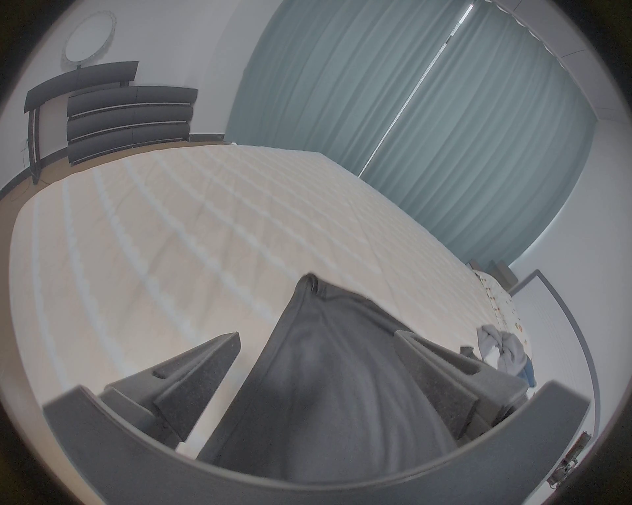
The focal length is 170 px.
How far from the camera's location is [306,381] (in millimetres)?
156

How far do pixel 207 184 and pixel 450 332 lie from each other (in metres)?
0.68

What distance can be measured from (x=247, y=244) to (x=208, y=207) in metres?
0.11

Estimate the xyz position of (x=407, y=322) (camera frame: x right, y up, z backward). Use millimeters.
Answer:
(183, -139, -300)

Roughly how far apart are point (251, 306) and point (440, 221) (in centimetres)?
157.4

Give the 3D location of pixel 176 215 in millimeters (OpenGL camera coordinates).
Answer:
(-222, 59, -224)

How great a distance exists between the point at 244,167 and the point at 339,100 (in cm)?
123.6

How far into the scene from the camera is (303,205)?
42.8 cm

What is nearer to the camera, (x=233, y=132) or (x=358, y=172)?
(x=358, y=172)

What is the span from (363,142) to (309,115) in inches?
20.94

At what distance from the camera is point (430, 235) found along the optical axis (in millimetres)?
1017

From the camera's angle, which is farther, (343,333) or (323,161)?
(323,161)

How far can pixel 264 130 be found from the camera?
4.784 feet

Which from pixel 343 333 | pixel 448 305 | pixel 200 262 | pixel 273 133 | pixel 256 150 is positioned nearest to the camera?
pixel 200 262

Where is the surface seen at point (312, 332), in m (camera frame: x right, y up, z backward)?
(-0.004, -0.100, -0.201)

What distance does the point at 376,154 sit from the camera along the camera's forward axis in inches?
47.17

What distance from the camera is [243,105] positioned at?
137.8 centimetres

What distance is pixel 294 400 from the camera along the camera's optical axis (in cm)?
13.8

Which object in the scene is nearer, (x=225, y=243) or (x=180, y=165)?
(x=225, y=243)

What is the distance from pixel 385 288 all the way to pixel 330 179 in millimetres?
555

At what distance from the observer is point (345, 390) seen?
0.537 ft

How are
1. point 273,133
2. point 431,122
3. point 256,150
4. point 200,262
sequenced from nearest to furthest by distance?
point 200,262, point 256,150, point 431,122, point 273,133

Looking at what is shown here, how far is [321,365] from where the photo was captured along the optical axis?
0.17 meters
